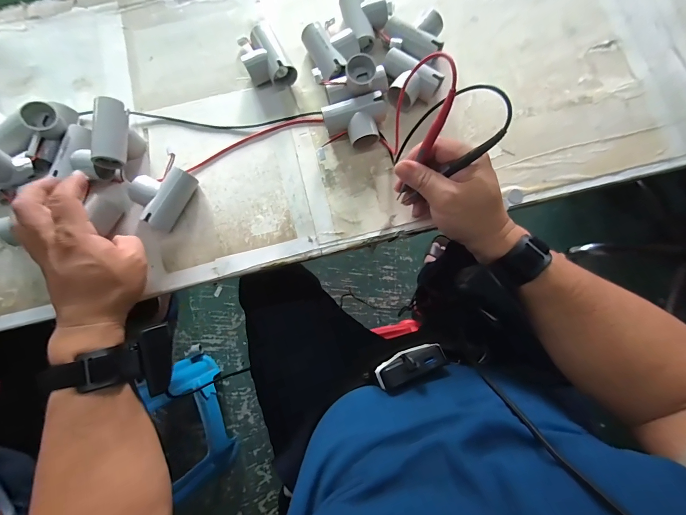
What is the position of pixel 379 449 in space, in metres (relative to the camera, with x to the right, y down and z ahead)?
(0.031, 0.163, 0.267)

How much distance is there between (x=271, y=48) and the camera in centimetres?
39.8

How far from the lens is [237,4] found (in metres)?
0.44

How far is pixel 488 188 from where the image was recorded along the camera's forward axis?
30.2 cm

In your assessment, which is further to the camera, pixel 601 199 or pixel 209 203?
pixel 601 199

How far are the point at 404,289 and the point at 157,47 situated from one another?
91.5cm

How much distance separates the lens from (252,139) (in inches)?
16.01

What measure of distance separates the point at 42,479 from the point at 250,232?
0.914 ft

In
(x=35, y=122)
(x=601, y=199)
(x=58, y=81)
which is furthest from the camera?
(x=601, y=199)

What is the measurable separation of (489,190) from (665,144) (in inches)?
11.49

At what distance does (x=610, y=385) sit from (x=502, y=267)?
14.4 cm

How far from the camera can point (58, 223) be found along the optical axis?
293 millimetres

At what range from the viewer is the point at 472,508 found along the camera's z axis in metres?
0.20

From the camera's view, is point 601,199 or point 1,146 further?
point 601,199

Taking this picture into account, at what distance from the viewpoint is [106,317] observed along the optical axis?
30.3cm

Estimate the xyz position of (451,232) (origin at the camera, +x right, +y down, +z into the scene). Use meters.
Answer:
(0.111, -0.026, 0.321)

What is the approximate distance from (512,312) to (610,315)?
7.9 cm

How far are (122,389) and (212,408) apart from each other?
0.74 meters

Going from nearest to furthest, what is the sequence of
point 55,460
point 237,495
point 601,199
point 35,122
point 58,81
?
point 55,460 < point 35,122 < point 58,81 < point 237,495 < point 601,199

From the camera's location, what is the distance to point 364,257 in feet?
3.72

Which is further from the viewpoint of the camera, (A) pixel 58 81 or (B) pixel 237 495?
(B) pixel 237 495

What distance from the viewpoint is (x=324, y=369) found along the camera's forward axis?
0.50 m

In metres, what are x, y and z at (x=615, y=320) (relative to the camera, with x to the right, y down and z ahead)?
(0.246, 0.057, 0.285)
